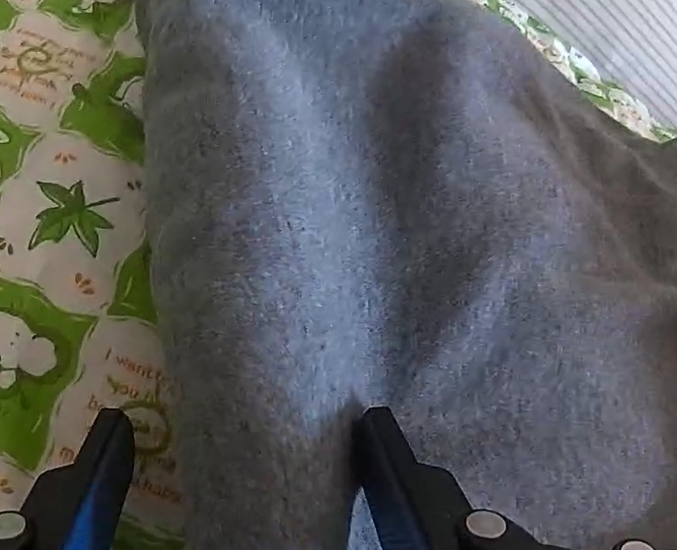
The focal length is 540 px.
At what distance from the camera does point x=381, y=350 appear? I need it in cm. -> 12.1
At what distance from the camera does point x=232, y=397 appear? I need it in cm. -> 8.9
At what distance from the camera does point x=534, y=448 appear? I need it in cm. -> 13.1
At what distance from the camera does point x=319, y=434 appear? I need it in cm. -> 9.2
